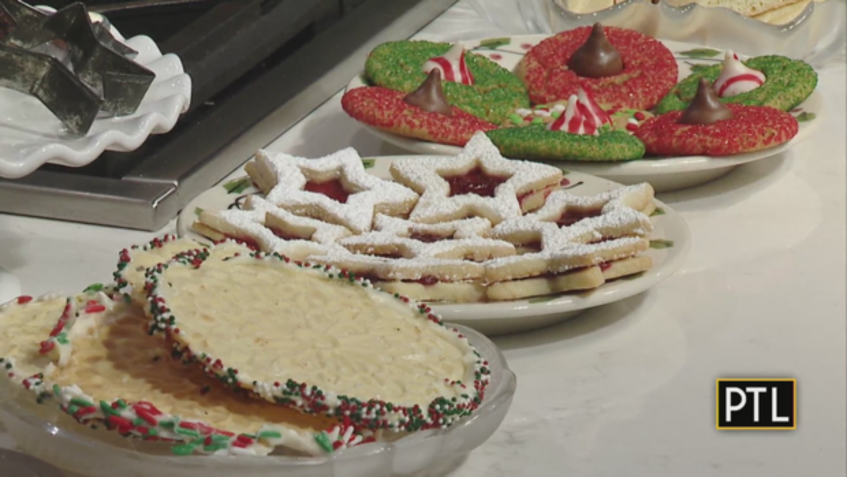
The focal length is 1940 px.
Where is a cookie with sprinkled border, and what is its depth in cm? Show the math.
Pixel: (316, 341)
Opposite edges: (146, 289), (482, 392)
Size in the image = sqrt((482 - 146)^2 + (392 - 289)^2) = 351 px
True size ≈ 12.3 cm
Depth = focal length * true size / size in the image = 1940 * 12.3 / 351 = 68.0 cm
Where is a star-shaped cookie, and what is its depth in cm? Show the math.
Pixel: (471, 183)
Opposite edges: (395, 179), (560, 179)
Size in the image = 560 - 395 = 165 px
True size ≈ 7.6 cm
Depth = focal length * true size / size in the image = 1940 * 7.6 / 165 = 89.4 cm
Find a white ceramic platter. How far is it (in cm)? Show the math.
Pixel: (500, 312)
Opposite edges: (181, 213), (668, 275)
Size in the image = sqrt((668 - 181)^2 + (275 - 213)^2) = 491 px
True size ≈ 20.4 cm
Depth = focal length * true size / size in the image = 1940 * 20.4 / 491 = 80.6 cm
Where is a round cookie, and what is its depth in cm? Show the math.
Pixel: (771, 93)
Opposite edges: (659, 103), (816, 78)
Size in the image = sqrt((816 - 659)^2 + (103 - 78)^2) = 159 px
True size ≈ 8.3 cm
Depth = focal length * true size / size in the image = 1940 * 8.3 / 159 = 101.3 cm
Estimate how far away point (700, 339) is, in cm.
81.8
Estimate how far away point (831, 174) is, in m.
1.00
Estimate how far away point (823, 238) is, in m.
0.92
